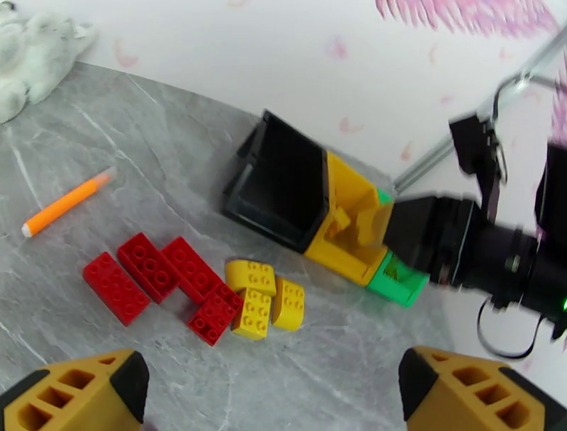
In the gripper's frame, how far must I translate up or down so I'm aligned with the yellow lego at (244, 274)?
12 centimeters down
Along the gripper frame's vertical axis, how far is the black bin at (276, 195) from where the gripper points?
7 centimeters down
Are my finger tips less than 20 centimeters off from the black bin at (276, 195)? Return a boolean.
false
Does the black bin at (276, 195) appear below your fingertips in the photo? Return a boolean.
false
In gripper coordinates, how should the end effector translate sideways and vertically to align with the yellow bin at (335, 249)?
8 centimeters right and 13 centimeters down
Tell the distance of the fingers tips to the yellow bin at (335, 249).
31 centimeters
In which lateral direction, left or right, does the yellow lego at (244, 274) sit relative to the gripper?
left
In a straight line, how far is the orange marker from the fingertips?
28 centimeters
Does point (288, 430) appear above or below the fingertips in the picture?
below
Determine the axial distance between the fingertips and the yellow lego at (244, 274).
20 centimeters
